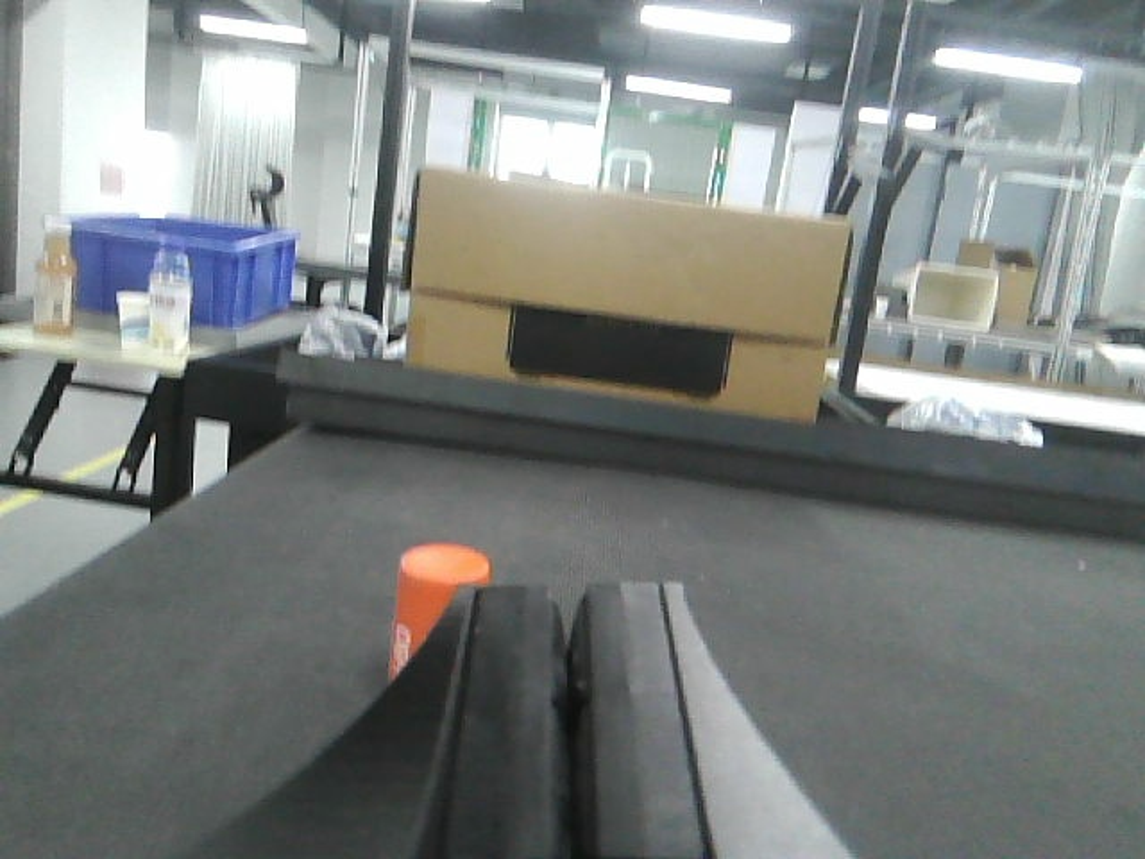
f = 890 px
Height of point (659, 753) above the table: 20.6 centimetres.
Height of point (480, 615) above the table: 20.6 centimetres.
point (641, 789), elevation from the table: 20.6 centimetres.
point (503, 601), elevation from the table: 20.7 centimetres.
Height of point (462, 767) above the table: 20.3 centimetres.
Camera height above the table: 25.3 centimetres.
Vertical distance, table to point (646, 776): 20.6 centimetres.
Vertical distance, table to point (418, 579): 7.9 centimetres.
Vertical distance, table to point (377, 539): 0.0 centimetres.
